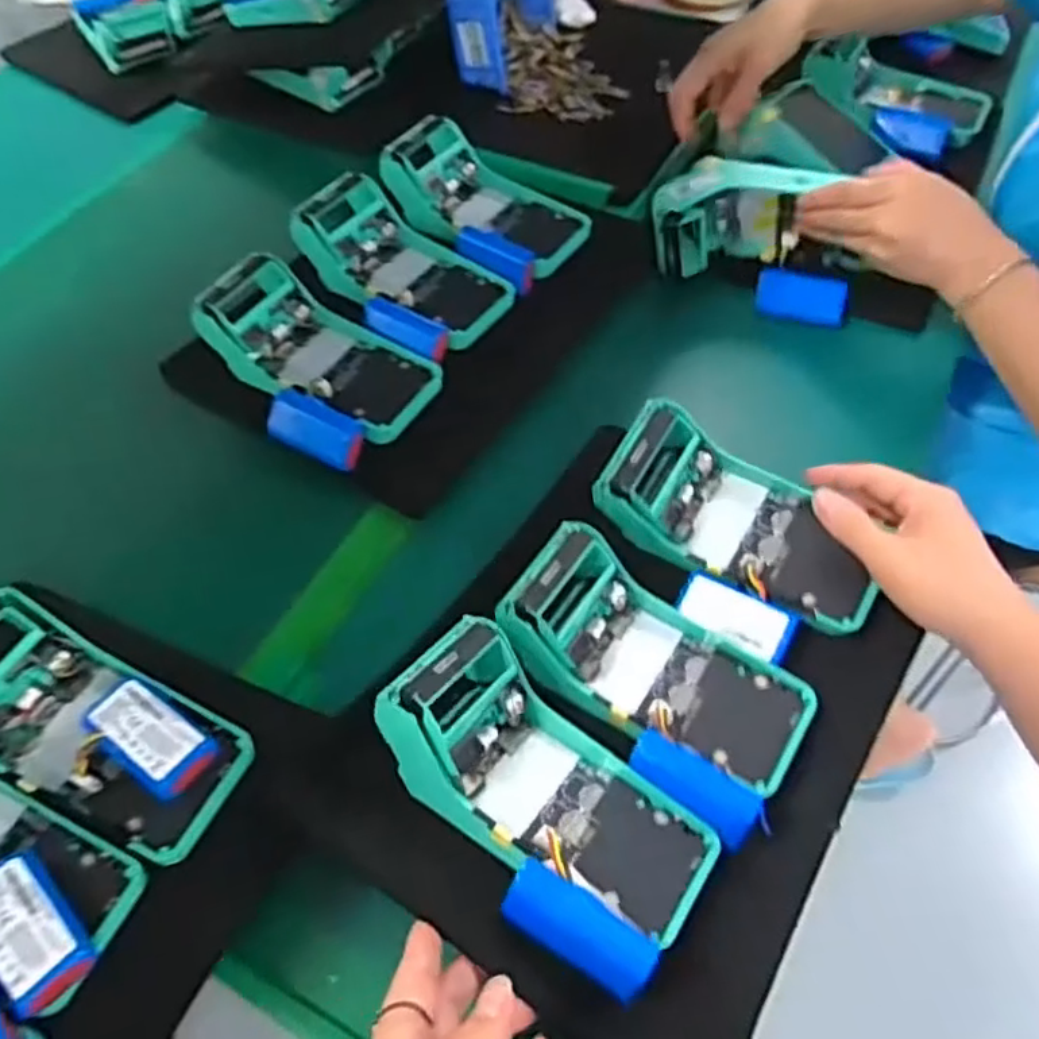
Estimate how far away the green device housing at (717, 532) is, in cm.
50.9
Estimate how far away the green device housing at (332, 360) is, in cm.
60.2
